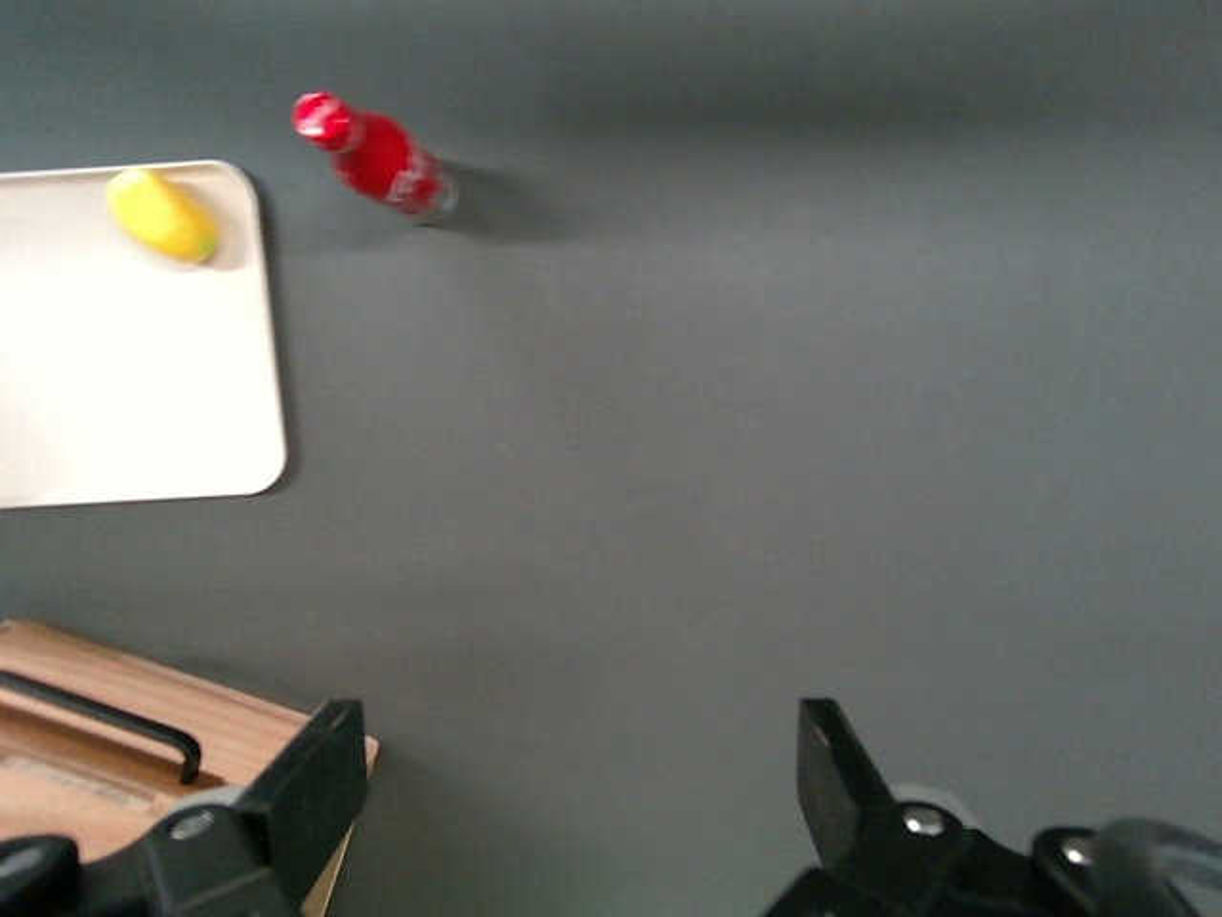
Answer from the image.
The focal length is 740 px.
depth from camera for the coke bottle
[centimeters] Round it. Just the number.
45

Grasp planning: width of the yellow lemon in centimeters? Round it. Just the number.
5

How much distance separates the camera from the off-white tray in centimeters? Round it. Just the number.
61

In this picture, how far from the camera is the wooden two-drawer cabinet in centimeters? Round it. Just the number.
51

